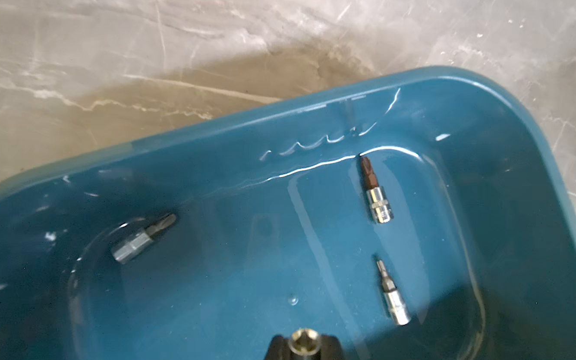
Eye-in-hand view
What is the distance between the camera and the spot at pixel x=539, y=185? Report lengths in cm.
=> 12.5 centimetres
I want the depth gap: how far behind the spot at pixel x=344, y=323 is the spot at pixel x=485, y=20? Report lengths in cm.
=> 4.4 centimetres
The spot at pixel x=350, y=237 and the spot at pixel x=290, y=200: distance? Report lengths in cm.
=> 4.2 centimetres
